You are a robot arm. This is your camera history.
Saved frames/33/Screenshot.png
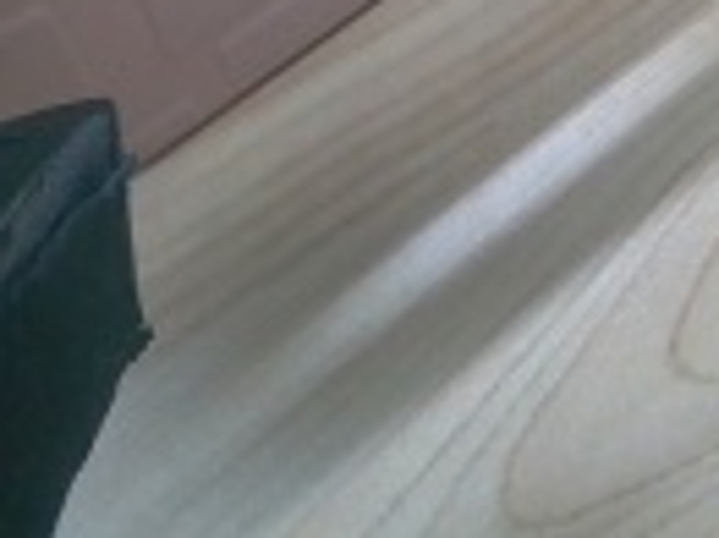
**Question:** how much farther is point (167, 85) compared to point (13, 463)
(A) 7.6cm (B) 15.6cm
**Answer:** A

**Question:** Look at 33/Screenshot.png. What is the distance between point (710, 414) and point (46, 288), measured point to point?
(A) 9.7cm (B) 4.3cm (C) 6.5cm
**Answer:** A

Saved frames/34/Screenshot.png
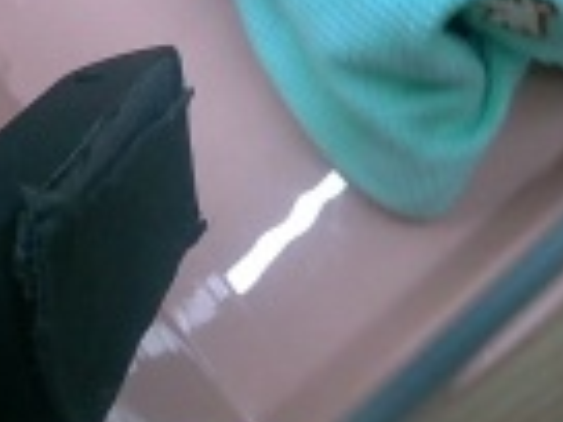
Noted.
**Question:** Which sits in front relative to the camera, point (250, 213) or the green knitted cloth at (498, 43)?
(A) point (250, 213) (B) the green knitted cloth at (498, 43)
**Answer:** B

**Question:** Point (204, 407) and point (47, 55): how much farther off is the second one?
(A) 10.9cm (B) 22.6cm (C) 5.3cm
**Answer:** C

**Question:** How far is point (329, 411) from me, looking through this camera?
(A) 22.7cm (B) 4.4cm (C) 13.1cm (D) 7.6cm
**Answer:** A

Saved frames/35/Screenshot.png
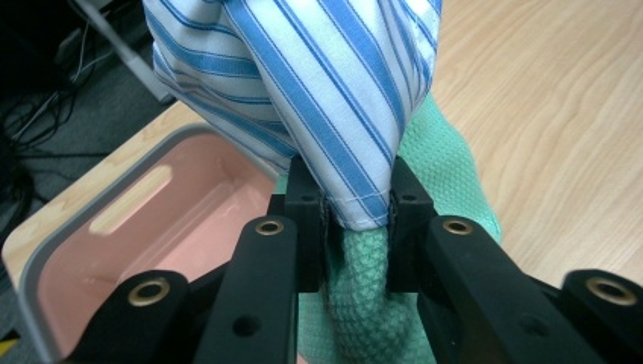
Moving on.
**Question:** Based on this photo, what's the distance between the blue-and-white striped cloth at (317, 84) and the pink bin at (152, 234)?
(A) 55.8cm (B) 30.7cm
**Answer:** B

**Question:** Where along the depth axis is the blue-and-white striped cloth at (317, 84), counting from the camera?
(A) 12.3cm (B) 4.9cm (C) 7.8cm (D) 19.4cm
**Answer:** C

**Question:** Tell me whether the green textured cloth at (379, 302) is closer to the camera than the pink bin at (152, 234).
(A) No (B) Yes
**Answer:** B

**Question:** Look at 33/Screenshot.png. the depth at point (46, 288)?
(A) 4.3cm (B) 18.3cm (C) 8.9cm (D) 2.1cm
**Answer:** C

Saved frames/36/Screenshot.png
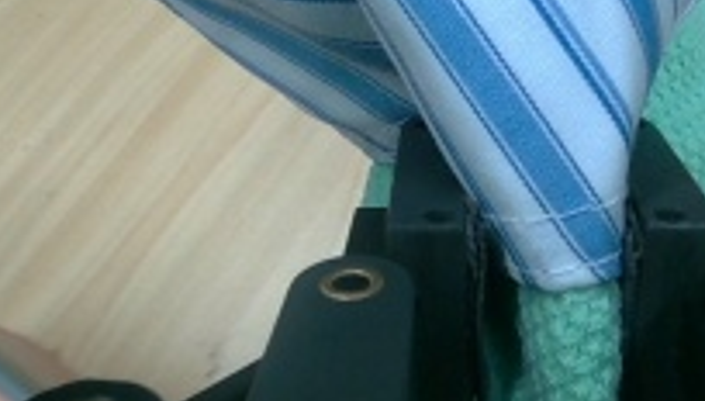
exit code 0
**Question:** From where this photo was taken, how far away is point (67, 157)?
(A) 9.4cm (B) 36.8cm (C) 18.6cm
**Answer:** B

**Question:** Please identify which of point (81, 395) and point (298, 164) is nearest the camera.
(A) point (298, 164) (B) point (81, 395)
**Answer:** B

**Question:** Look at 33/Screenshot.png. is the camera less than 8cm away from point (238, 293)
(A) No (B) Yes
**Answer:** A

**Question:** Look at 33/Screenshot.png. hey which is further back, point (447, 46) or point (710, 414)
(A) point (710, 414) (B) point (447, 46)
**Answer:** B

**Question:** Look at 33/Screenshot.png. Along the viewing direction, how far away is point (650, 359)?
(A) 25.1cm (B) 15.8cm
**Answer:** B

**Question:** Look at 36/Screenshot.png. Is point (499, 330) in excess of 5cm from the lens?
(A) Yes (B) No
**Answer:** A

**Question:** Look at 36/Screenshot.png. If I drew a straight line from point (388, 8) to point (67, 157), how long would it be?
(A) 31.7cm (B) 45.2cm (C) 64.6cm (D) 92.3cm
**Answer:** A

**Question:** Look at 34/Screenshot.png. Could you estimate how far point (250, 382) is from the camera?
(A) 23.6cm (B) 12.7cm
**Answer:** A

